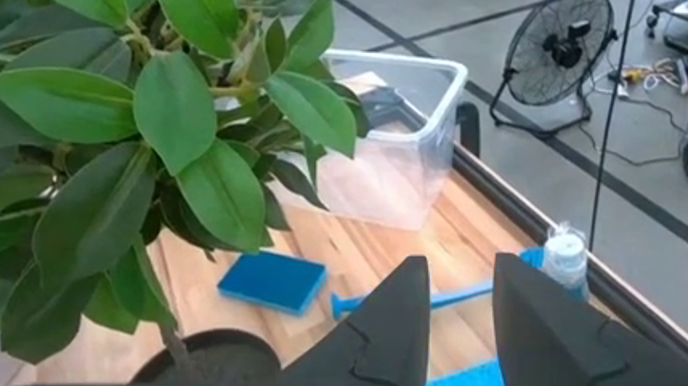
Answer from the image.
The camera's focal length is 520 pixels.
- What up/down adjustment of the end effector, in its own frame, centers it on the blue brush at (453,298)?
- 23.7 cm down.
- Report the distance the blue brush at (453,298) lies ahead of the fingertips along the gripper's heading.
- 36.0 cm.
